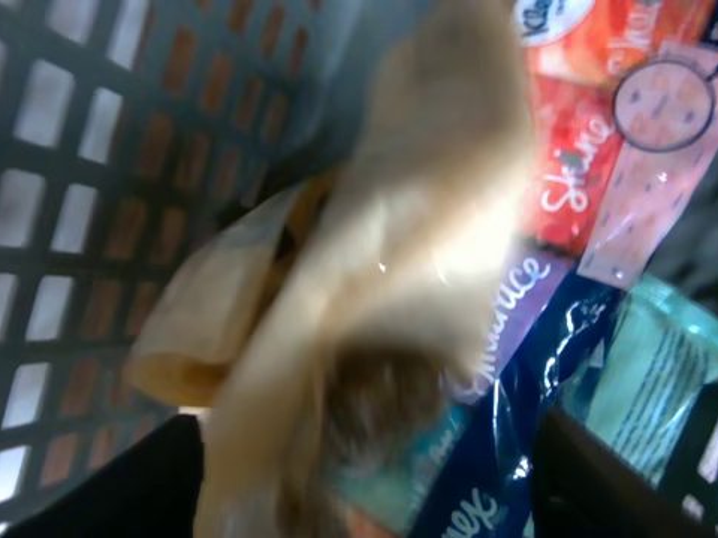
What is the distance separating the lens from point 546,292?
147 mm

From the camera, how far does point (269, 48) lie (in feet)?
0.786

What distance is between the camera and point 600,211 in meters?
0.147

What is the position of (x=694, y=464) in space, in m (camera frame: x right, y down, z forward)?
(0.129, 0.075, 0.192)

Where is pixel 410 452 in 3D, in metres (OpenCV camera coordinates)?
(0.017, 0.060, 0.159)

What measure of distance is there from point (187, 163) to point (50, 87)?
69mm

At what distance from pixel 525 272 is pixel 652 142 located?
0.172ft

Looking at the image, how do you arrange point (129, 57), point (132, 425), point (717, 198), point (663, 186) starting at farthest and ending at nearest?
point (132, 425) > point (717, 198) > point (129, 57) > point (663, 186)

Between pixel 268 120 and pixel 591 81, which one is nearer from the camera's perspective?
pixel 591 81

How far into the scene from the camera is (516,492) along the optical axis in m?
0.149

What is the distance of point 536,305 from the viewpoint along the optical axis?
0.484ft

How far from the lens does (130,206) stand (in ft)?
0.654

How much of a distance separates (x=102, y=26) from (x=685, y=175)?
0.193 m

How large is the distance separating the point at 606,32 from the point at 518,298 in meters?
0.087

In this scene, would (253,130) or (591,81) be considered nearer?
(591,81)

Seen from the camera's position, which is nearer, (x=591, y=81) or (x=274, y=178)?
(x=591, y=81)

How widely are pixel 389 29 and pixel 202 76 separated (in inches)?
4.09

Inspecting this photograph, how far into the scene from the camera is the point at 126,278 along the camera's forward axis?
21.0 centimetres

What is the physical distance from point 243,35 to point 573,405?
0.680 feet

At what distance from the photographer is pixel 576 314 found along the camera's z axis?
14.6 centimetres

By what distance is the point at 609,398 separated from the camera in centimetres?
18.0

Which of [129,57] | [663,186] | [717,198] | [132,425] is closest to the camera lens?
[663,186]

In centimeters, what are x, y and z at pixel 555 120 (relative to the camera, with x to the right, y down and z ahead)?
(6.2, -4.7, 15.5)
